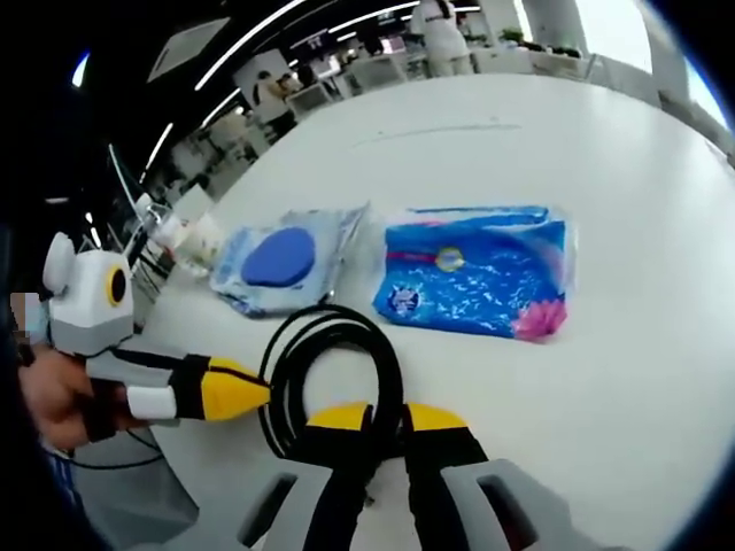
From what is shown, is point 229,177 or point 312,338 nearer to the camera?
point 312,338

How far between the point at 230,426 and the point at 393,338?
167mm

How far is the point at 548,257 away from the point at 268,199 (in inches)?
16.93

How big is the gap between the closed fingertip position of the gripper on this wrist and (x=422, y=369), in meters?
0.02

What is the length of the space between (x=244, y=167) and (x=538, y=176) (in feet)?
15.56

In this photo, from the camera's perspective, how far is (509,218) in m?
0.16

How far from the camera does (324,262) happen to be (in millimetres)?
210

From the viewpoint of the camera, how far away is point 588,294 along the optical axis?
0.12m

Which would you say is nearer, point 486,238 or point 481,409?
point 481,409

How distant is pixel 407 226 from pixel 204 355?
0.849 feet

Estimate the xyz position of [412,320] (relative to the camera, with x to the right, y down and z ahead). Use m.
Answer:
(0.021, 0.022, 0.156)

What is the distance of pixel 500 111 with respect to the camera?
30.7cm

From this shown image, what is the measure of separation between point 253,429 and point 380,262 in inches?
6.90

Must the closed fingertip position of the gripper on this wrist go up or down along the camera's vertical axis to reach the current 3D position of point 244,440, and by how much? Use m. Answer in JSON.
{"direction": "down", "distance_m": 0.070}

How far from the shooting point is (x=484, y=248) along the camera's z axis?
0.508 feet

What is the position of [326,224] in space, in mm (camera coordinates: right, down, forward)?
(-56, -65, 242)

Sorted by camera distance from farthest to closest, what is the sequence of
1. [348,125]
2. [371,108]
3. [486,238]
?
[371,108] → [348,125] → [486,238]

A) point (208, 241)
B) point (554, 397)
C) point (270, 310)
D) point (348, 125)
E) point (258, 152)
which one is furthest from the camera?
point (258, 152)

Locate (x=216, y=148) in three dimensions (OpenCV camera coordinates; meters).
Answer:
(-3.031, -2.557, 3.170)

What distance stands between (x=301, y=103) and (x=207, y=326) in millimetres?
2838

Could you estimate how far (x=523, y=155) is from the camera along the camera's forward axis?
0.22 m

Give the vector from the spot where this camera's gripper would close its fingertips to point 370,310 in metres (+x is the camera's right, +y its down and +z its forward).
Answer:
(-0.019, -0.038, 0.049)

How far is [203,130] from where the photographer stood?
9.438ft

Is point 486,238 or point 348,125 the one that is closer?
point 486,238

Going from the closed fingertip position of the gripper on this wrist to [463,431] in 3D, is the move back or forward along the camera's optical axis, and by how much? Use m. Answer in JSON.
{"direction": "back", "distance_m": 0.052}

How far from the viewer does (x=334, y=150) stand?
0.40 meters

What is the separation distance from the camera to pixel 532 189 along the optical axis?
7.30 inches
